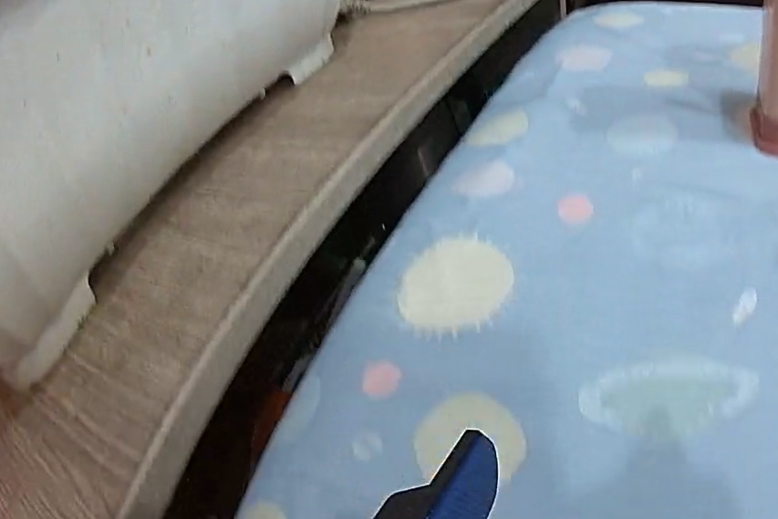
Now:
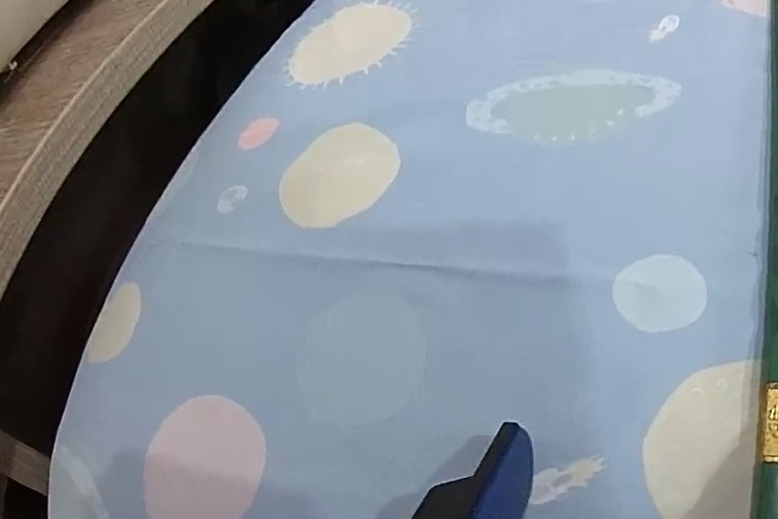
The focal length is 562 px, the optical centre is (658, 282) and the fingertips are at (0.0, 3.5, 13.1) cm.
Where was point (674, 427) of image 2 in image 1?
out of view
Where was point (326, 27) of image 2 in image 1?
[428, 259]
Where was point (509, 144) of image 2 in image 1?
[620, 440]
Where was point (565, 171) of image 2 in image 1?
[667, 468]
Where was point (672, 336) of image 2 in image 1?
out of view
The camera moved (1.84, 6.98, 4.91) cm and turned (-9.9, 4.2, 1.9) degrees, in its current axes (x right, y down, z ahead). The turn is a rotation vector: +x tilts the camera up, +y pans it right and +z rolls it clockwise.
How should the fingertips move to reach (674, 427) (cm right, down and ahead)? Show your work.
In image 1: out of view, so can't triangulate
Depth by eye ≈ 12.8 cm
Right of the camera = (x - centre x) · depth / focal length = (674 - 658) · 12.8 / 562 = 0.4 cm
Down from the camera = (y - centre y) · depth / focal length = (427 - 282) · 12.8 / 562 = 3.3 cm
Offset = (right, down, depth) - fingertips = (0.4, 3.3, 12.8) - (0.0, 3.5, 13.1) = (0.4, -0.2, -0.3) cm
Would closing now pinch that exact spot? yes
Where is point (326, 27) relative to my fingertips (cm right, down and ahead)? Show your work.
In image 1: (428, 259)
Lens distortion: too large to triangulate
Depth by eye ≈ 22.1 cm
Right of the camera ≈ -16.4 cm
Down from the camera ≈ -12.6 cm
Offset = (right, down, depth) - fingertips = (-16.4, -12.6, 22.1) - (0.0, 3.5, 13.1) = (-16.4, -16.1, 9.0) cm
Would closing now pinch that exact spot? no
